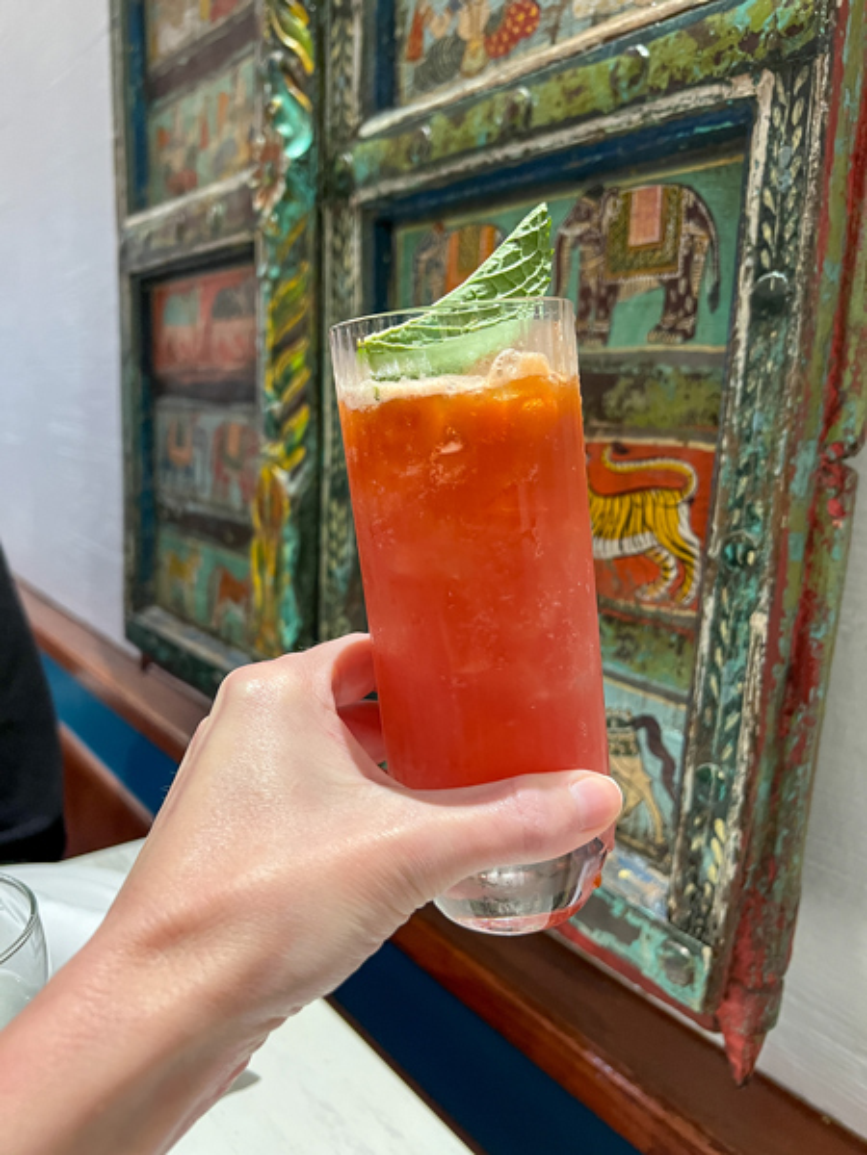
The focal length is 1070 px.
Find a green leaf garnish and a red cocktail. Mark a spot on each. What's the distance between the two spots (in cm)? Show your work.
Green leaf garnish: pixel (469, 307), depth ≈ 26.0 cm
Red cocktail: pixel (478, 578), depth ≈ 26.7 cm
Offset in the image plane ≈ 6.6 cm
Depth offset = 26.7 - 26.0 = 0.7 cm
Distance = √(offset in the image plane² + depth offset²) = √(6.6² + 0.7²) = 6.6 cm
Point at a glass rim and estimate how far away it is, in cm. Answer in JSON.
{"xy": [451, 308], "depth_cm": 26.0}
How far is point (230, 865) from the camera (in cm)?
24.4
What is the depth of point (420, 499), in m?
0.271
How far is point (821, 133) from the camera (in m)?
0.294
